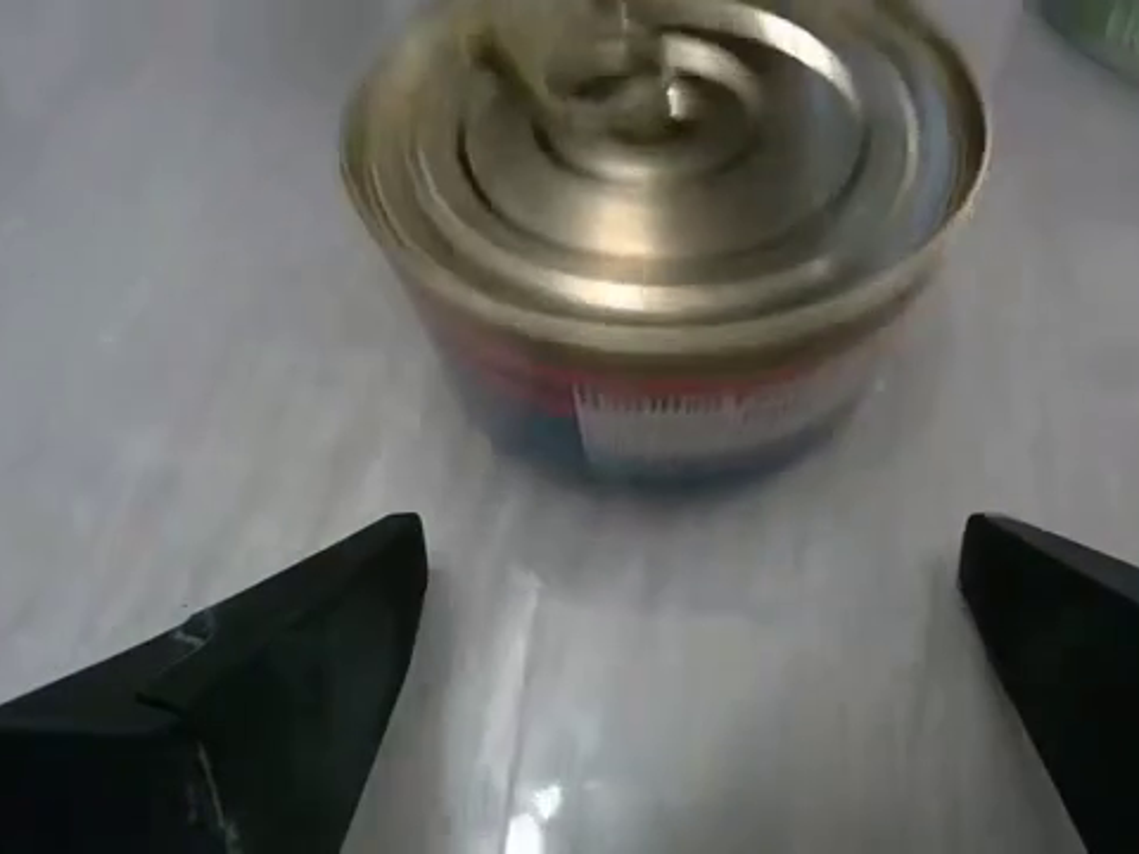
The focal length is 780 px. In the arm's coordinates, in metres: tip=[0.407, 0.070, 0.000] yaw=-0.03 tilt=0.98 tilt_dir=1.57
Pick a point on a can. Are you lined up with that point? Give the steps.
Can: at (660, 276)
Spot straight below the gripper: (715, 593)
Gap right in the picture ≈ -0.008 m
Gap up in the picture ≈ 0.020 m
Picture right, in the arm's axes = (cos(yaw), sin(yaw)) = (cos(-0.03), sin(-0.03)) = (1.000, -0.030)
Picture up, in the arm's axes = (-sin(yaw), cos(yaw)) = (0.030, 1.000)
Move = gap right × picture right + gap up × picture up = -0.008 × (1.000, -0.030) + 0.020 × (0.030, 1.000) = (-0.007, 0.020) m
Target = tip + move = (0.407, 0.070) + (-0.007, 0.020) = (0.400, 0.090) m
Length of the move = √((-0.007)² + 0.020²) = 0.021 m
Lined up (within 0.02 m)? 0.021 ≥ 0.02, so no
